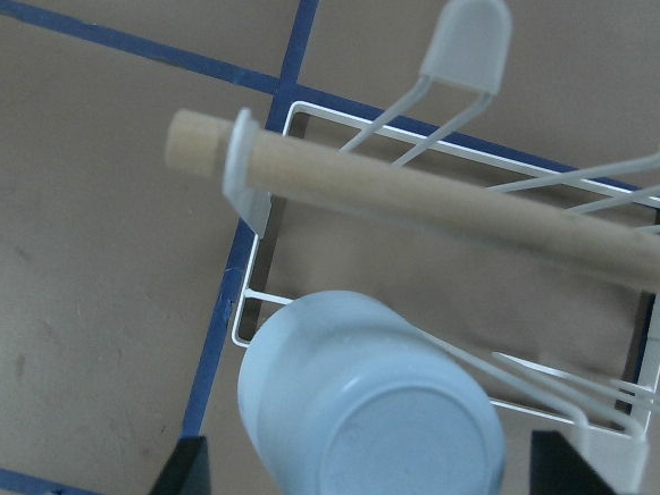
What's nearer the camera in this picture, the point at (334, 453) or the point at (22, 143)? Answer in a sentence. The nearer to the camera, of the point at (334, 453) and the point at (22, 143), is the point at (334, 453).
Could you check if the point at (485, 302) is closer to the camera than 6 in? (Y/N) N.
Distance from camera to the point at (255, 241): does it exceed 5 in? (Y/N) Y.
